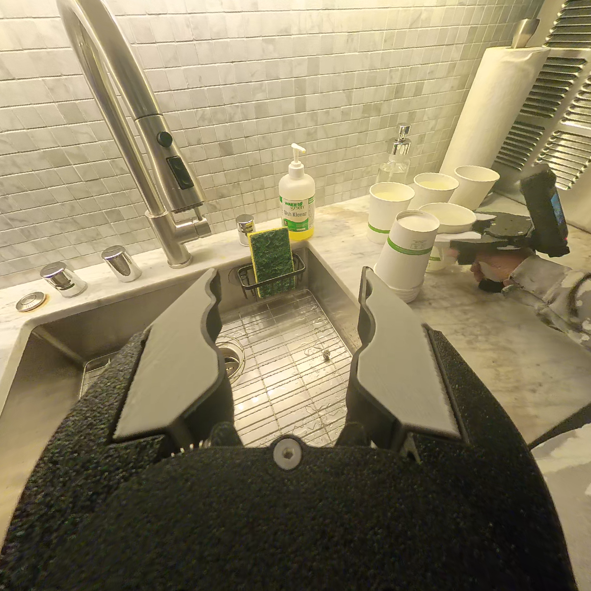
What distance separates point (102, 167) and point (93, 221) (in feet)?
0.365

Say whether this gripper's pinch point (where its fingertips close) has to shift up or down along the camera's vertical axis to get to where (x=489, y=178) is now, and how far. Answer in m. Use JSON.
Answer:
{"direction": "up", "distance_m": 0.250}

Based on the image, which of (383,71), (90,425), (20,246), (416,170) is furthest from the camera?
(416,170)

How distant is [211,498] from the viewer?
0.149ft

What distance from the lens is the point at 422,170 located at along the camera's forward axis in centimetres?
75.7

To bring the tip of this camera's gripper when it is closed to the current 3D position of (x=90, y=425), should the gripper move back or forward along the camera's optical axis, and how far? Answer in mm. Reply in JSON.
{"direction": "back", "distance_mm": 92}

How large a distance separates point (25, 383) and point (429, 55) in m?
1.011

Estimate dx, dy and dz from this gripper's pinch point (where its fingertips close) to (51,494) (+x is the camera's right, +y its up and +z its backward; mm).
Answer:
(-48, -54, 104)

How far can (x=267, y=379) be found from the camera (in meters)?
0.541

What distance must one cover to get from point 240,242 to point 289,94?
12.31 inches

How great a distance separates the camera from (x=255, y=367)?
0.564 meters

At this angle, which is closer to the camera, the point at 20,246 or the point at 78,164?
the point at 78,164

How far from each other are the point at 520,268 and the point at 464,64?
553mm

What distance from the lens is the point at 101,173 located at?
451mm

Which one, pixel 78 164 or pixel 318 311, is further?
pixel 318 311

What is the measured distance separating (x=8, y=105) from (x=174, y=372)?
55.7cm

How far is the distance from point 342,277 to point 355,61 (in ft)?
1.413

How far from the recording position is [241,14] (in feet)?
1.282

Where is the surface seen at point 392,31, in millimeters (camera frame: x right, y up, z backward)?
(190, 518, -487)

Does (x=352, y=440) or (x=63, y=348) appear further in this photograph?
(x=63, y=348)

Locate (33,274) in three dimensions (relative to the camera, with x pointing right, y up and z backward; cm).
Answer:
(-54.5, 4.3, -51.5)

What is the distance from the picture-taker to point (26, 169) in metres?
0.408

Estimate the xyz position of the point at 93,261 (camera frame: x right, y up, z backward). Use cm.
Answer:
(-44.5, 7.4, -54.7)

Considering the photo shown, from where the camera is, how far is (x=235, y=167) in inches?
21.11

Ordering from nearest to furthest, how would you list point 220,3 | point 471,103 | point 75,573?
1. point 75,573
2. point 220,3
3. point 471,103

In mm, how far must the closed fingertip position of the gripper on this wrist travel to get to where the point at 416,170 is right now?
787

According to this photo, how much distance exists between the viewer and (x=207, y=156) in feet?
1.647
